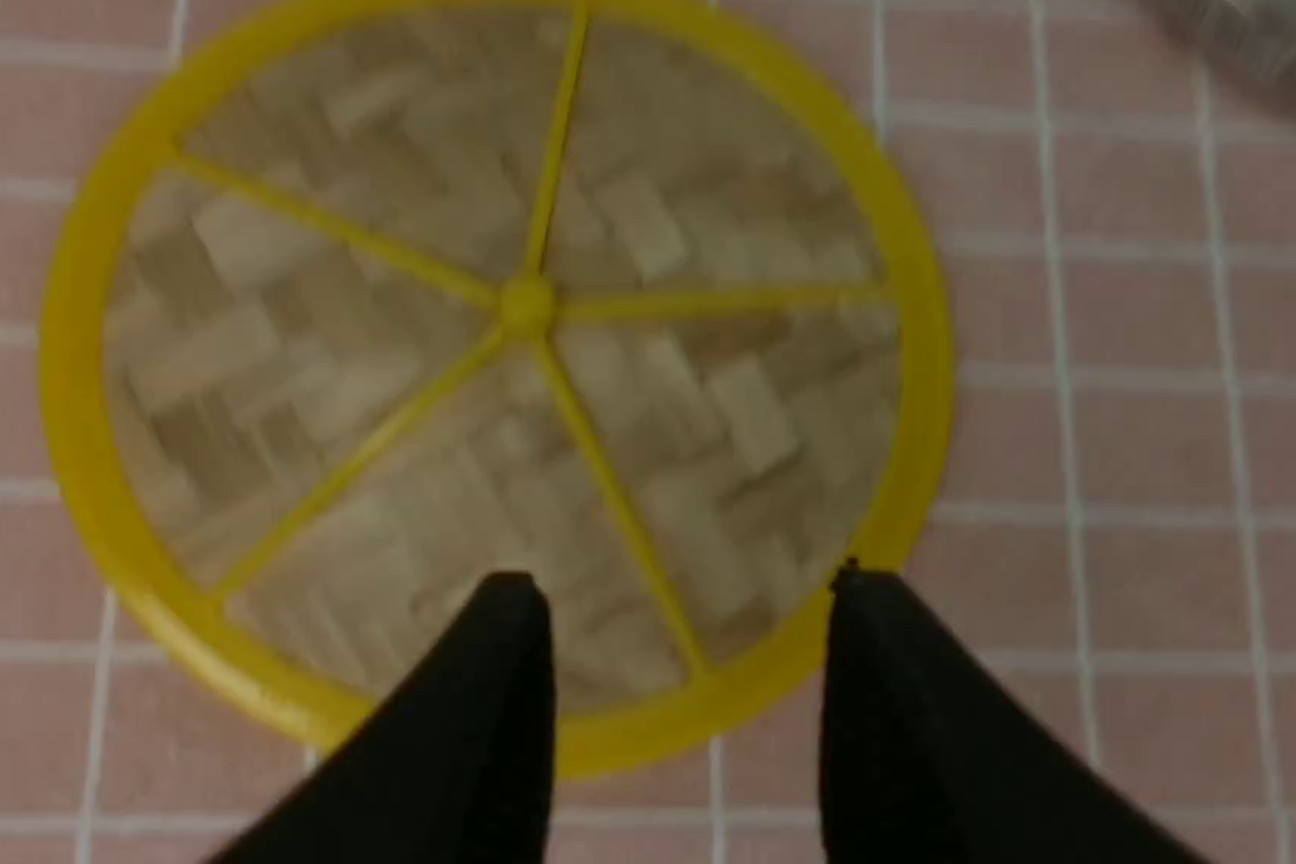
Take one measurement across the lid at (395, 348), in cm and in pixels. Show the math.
Actual size ≈ 20.9 cm
Endpoints: (43, 306), (951, 416)
Size in the image = √((951 - 43)² + (416 - 306)²) = 915 px
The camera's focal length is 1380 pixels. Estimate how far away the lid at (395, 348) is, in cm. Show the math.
Distance = focal length · actual size / size in the image = 1380 · 20.9 / 915 = 31.5 cm
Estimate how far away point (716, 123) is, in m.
0.34
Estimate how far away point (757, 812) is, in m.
0.32
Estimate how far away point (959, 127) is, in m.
0.37
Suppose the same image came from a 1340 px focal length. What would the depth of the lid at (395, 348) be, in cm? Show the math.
Distance = focal length · actual size / size in the image = 1340 · 20.9 / 915 = 30.6 cm
